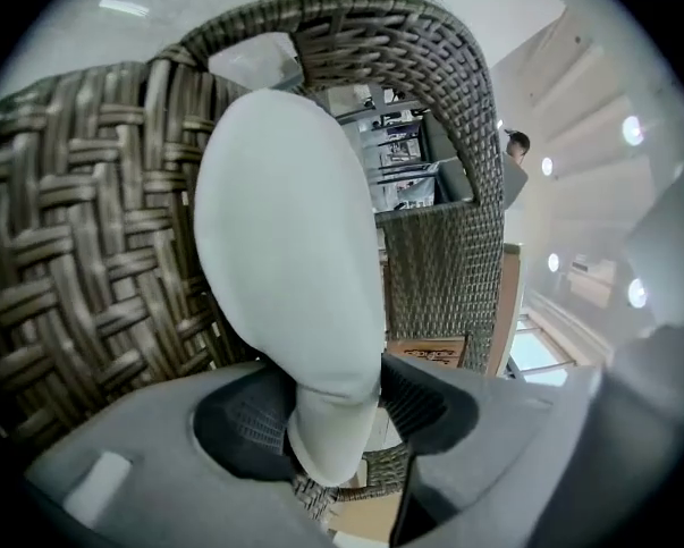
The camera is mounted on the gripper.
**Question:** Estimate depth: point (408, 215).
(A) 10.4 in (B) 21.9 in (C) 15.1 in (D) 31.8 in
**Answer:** A

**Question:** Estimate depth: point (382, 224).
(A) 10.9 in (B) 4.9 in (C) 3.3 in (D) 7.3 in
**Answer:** A

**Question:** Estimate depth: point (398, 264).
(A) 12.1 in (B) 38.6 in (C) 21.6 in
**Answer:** A

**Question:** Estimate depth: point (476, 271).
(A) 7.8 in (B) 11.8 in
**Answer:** B

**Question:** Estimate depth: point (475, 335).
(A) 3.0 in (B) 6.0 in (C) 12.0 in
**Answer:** C

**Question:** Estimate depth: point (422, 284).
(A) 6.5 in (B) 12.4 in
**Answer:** B

